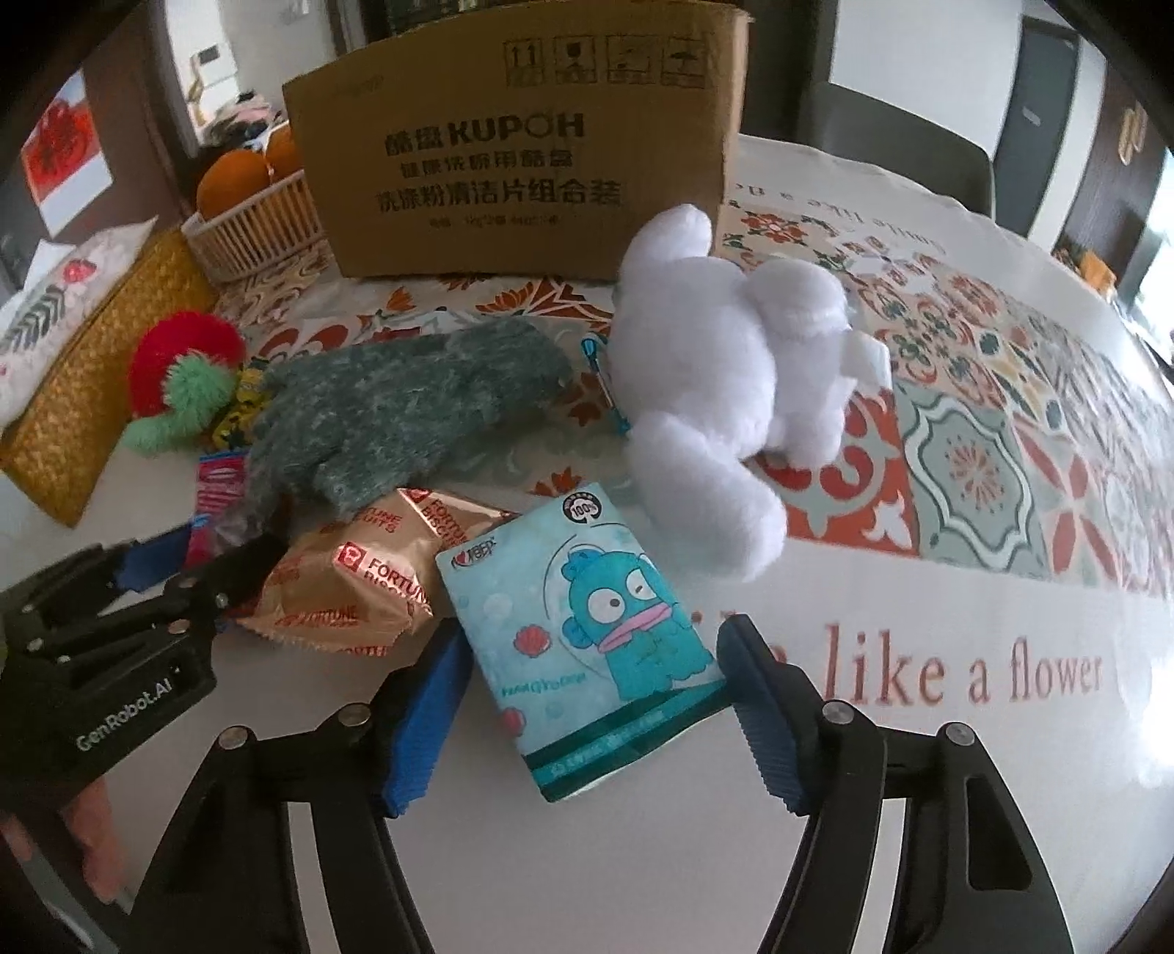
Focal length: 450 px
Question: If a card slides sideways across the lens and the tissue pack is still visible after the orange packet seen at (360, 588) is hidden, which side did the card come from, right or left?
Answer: left

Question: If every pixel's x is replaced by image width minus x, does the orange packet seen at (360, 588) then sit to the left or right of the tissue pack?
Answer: right

